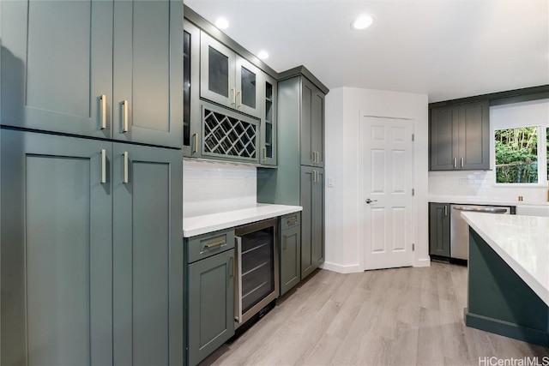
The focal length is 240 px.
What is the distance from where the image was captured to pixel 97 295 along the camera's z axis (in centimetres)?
99

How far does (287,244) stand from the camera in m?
2.38

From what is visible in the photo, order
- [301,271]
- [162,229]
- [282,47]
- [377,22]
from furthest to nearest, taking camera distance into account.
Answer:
[301,271] > [282,47] > [377,22] > [162,229]

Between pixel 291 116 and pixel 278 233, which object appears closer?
pixel 278 233

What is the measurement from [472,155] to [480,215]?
2.01 metres

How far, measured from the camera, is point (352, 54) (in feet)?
7.71

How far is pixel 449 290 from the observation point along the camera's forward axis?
2.62m

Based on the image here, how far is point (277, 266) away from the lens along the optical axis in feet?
7.27

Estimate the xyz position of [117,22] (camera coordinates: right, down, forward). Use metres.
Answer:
(-0.68, -0.69, 1.04)

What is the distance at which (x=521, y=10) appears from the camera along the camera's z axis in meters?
1.74

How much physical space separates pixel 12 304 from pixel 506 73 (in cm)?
431

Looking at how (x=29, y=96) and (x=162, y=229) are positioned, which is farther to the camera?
(x=162, y=229)

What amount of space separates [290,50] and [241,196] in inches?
61.5

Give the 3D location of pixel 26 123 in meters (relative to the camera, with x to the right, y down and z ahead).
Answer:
(-0.83, -0.20, 0.81)

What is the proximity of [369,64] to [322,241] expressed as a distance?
84.2 inches

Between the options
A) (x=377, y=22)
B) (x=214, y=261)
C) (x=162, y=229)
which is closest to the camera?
(x=162, y=229)

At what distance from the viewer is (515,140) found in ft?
11.7

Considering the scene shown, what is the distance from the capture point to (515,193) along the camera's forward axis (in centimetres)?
353

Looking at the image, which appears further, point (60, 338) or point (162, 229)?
point (162, 229)

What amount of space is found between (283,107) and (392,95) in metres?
1.63

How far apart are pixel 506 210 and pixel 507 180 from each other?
0.88 m

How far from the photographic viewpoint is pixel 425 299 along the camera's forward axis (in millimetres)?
2416

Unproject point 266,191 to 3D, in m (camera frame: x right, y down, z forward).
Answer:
(-0.10, 0.10, 2.90)
